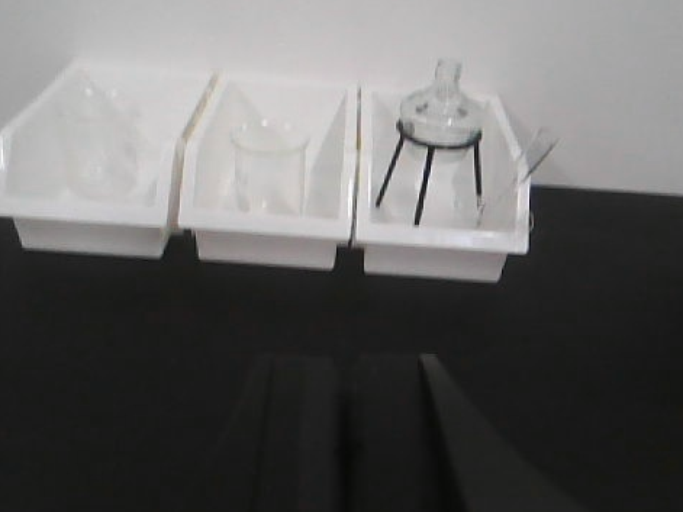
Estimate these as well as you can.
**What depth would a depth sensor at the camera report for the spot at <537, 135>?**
31.2 inches.

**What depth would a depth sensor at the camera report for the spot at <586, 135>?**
32.2 inches.

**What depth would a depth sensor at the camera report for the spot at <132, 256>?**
26.6 inches.

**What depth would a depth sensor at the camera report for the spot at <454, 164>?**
27.0 inches.

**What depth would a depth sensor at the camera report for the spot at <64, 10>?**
29.5 inches.

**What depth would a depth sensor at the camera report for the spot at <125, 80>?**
30.7 inches.

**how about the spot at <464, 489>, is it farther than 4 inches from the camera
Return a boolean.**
False

